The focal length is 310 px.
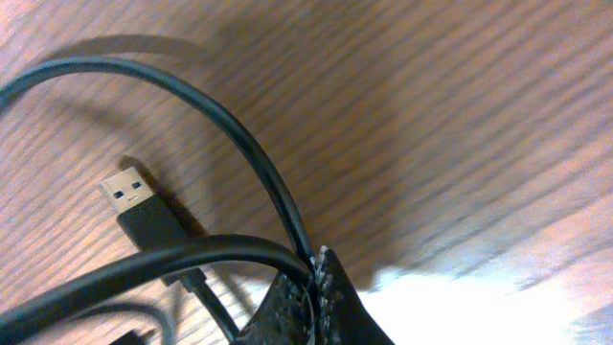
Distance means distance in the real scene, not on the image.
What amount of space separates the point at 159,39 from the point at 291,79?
4.5cm

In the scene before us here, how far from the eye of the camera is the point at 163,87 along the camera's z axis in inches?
3.73

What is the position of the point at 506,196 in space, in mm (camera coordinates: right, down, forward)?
(62, 8, 94)

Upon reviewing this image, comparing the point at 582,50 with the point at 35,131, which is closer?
the point at 582,50

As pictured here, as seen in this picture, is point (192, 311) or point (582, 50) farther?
point (192, 311)

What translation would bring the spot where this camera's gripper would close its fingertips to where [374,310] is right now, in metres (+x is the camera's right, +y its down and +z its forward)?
(0.024, 0.012, 0.010)

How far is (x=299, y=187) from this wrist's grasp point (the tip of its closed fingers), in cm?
3.0

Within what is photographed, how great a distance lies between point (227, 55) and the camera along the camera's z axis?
0.322 feet

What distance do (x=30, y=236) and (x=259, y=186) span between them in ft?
0.31

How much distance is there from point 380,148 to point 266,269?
56 mm

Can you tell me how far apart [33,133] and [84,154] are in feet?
0.07

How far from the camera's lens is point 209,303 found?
0.10 m

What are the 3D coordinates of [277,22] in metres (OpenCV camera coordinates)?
(-0.008, -0.045, 0.095)

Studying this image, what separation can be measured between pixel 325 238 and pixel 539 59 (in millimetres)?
82

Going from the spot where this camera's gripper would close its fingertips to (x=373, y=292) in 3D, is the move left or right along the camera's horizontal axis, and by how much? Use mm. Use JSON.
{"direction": "right", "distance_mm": 24}

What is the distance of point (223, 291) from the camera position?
11.2 centimetres

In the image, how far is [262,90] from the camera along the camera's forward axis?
3.87 inches

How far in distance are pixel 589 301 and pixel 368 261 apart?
0.07 m

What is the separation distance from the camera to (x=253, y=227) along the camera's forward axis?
0.11 m

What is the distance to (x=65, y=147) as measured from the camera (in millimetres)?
111

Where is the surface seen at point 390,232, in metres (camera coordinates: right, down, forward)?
(0.028, 0.020, 0.100)

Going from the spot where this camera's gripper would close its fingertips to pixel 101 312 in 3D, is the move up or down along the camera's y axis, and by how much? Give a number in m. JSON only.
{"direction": "down", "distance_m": 0.020}

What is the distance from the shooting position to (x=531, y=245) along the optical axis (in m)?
0.10

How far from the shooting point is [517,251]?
0.315 ft

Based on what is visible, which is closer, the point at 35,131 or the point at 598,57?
the point at 598,57
